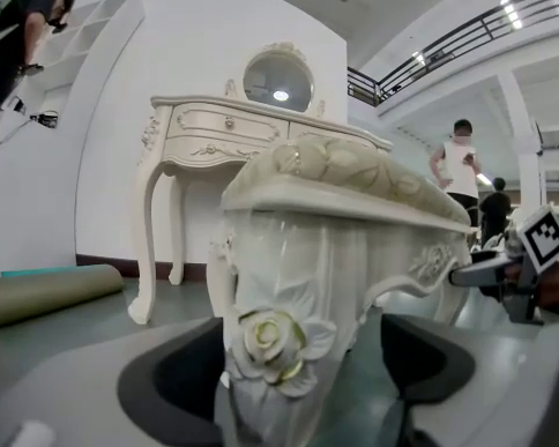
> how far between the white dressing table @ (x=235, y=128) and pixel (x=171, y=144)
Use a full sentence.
The 3D distance between the white dressing table @ (x=235, y=128) and pixel (x=171, y=144) comes to 7.8 in.
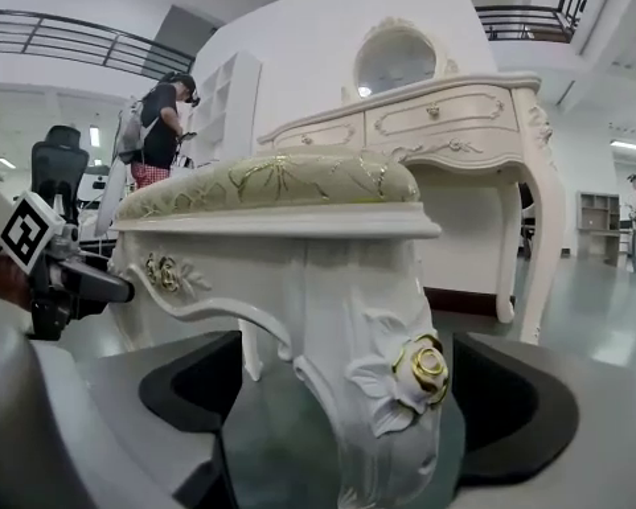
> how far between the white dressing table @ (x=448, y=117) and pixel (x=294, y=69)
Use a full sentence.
The 3D distance between the white dressing table @ (x=448, y=117) and pixel (x=294, y=69) comes to 50.7 in.
